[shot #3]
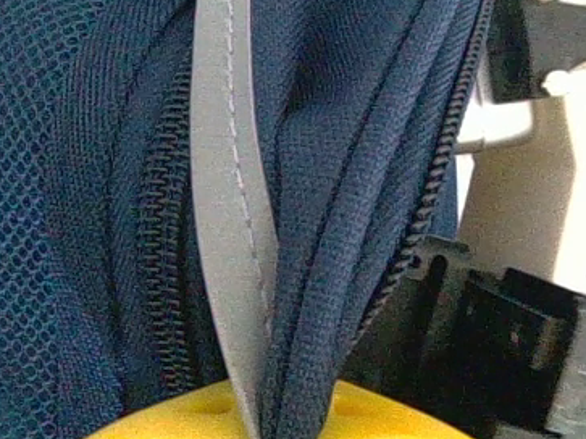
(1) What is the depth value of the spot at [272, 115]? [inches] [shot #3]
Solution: ~3.7 in
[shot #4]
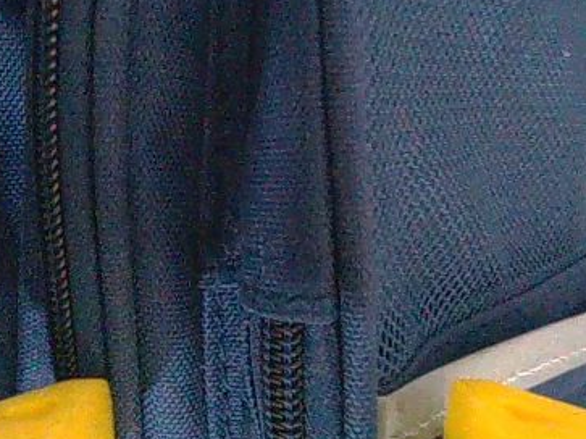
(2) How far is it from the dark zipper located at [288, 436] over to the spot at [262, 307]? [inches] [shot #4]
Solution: ~0.7 in
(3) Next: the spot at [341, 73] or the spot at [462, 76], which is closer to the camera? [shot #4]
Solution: The spot at [341, 73]
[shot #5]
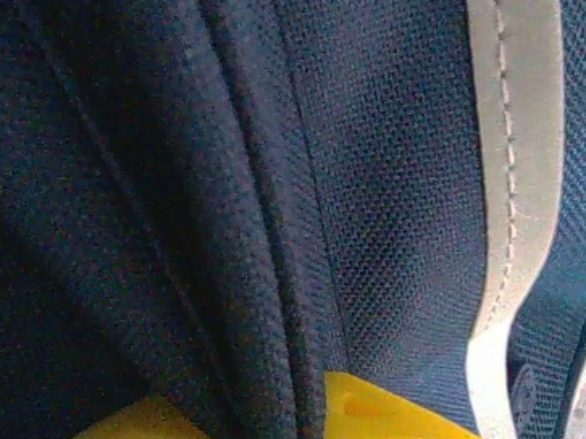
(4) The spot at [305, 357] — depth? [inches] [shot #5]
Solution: ~2.9 in
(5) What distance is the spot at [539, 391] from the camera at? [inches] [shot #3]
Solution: ~4.7 in
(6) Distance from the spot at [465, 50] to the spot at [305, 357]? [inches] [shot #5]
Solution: ~2.4 in
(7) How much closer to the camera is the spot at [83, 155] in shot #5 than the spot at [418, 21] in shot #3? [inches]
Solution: 1.1 in
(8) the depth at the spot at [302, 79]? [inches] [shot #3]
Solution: ~3.8 in
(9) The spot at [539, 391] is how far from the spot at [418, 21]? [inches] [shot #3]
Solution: ~2.8 in
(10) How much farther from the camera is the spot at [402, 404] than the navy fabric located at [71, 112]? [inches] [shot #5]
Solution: ~0.8 in
